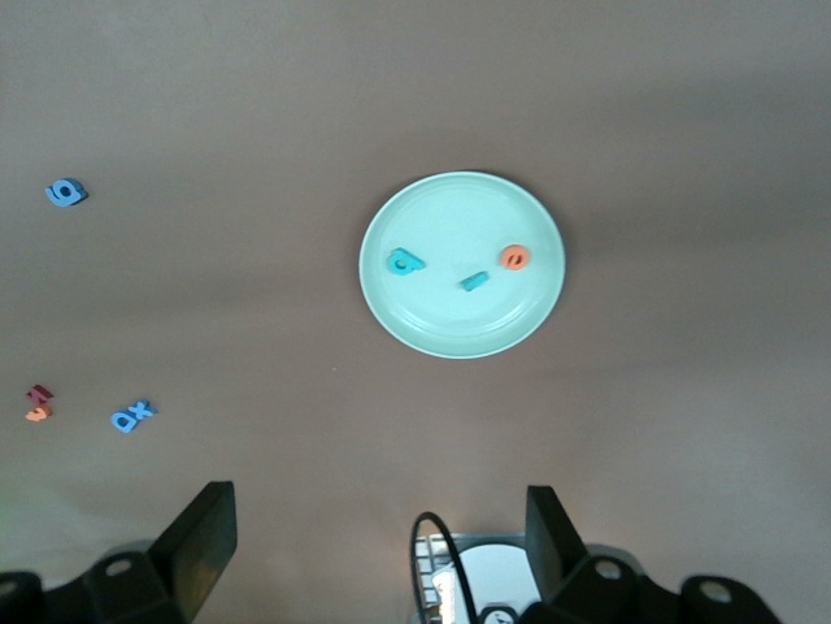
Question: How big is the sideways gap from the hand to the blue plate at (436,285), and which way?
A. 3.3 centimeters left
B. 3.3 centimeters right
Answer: B.

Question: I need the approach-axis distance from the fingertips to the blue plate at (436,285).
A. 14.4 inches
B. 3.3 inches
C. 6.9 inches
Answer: A.

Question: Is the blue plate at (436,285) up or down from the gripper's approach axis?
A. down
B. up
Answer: B.

